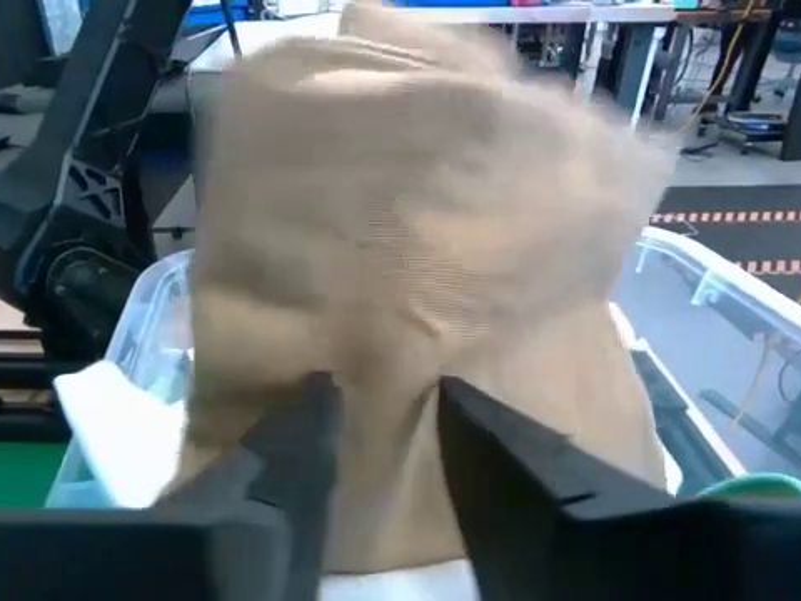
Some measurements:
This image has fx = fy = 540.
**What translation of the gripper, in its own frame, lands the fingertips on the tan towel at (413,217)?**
0.1 inches to the right, then 1.4 inches up, then 0.2 inches forward.

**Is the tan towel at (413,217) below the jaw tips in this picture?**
No.

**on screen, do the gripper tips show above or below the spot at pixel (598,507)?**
Above.

